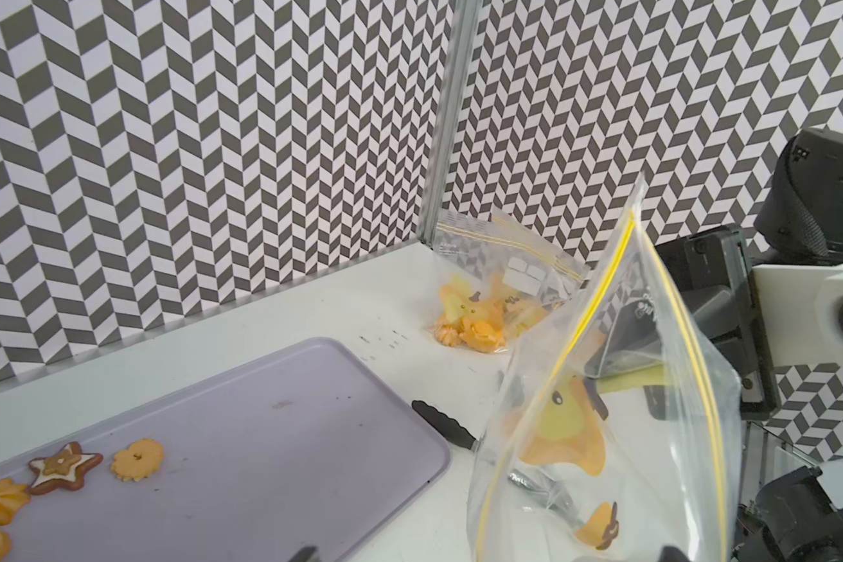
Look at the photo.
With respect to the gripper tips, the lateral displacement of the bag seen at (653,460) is 5.5 centimeters to the right.
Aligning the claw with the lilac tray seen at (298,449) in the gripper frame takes 18.8 centimeters to the left and 26.7 centimeters down.
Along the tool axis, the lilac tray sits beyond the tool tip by 30.8 centimeters.
